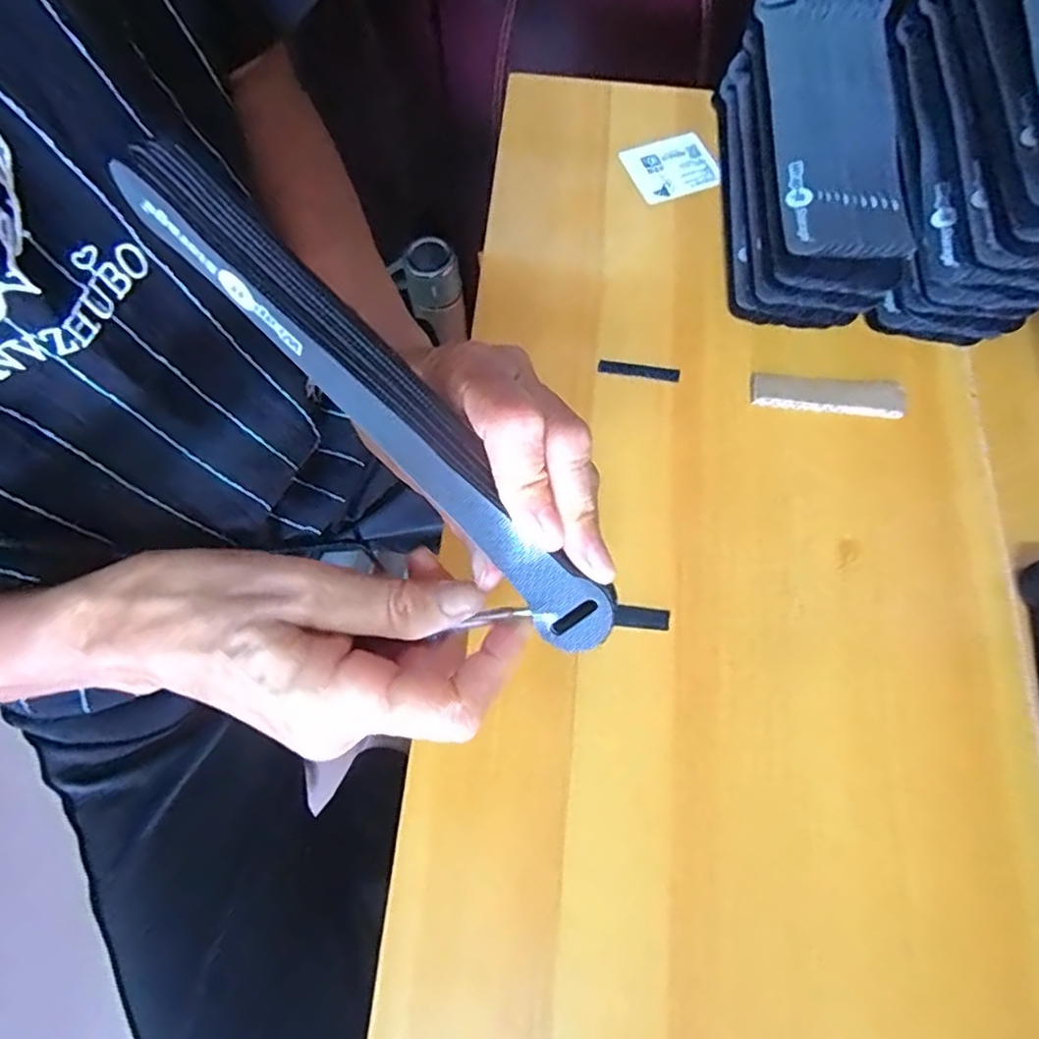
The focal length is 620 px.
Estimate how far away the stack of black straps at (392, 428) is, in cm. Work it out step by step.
Edge pixels: (132, 145), (606, 638)
Physical size ≈ 21.6 cm
Size in the image = √((606 − 132)² + (638 − 145)²) = 684 px
Depth = focal length × physical size / size in the image = 620 × 21.6 / 684 = 19.6 cm
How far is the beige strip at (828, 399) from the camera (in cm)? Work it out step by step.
Edge pixels: (750, 392), (906, 401)
Physical size ≈ 9.0 cm
Size in the image = √((906 − 750)² + (401 − 392)²) = 156 px
Depth = focal length × physical size / size in the image = 620 × 9.0 / 156 = 35.8 cm
